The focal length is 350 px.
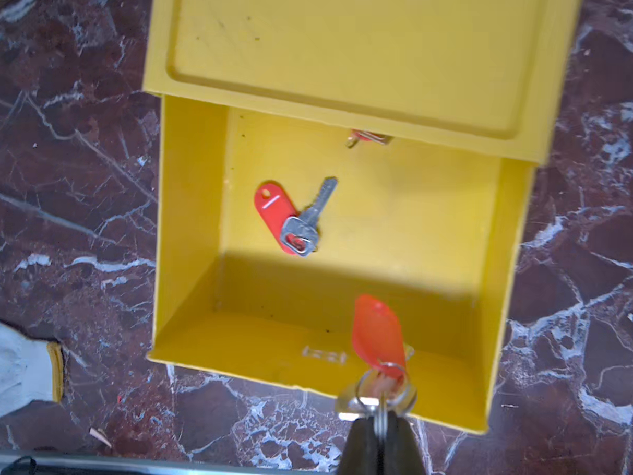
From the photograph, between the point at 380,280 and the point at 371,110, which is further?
the point at 380,280

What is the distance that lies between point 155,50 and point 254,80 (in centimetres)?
4.9

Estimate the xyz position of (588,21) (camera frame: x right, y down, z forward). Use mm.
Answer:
(266, -198, 299)

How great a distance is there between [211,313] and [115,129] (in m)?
0.301

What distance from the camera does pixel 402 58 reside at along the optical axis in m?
0.148

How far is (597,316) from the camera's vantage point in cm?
31.9

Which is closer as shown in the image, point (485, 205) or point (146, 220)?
point (485, 205)

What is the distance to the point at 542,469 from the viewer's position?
1.145 ft

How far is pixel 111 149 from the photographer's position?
0.463 meters

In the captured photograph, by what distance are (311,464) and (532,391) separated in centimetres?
26.5

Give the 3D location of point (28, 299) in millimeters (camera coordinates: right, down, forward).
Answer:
(-352, 72, 517)

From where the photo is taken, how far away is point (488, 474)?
1.203 ft

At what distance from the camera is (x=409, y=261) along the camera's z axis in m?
0.223

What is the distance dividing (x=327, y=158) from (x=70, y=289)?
16.53 inches

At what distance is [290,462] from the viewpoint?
1.423 ft

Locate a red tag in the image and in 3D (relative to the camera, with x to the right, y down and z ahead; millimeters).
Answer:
[275,206], at (-24, -20, 243)

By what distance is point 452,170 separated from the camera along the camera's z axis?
0.206 meters

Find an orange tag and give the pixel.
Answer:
(377, 342)

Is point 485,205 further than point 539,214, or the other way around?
point 539,214
